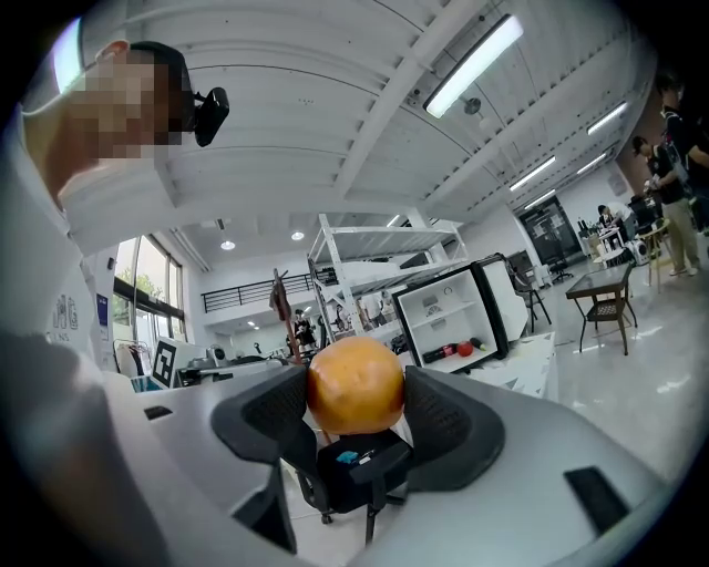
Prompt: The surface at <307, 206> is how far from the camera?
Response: 1.84 m

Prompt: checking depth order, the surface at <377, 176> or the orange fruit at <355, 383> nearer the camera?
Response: the orange fruit at <355, 383>

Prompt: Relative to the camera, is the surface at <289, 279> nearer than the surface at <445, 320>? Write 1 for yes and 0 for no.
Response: 0

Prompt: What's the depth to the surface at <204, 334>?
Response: 4.92 m

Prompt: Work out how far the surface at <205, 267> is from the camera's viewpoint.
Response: 5.28 m

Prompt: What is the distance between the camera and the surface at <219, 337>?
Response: 5.41 m

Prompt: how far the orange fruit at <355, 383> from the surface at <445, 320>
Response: 0.96 m

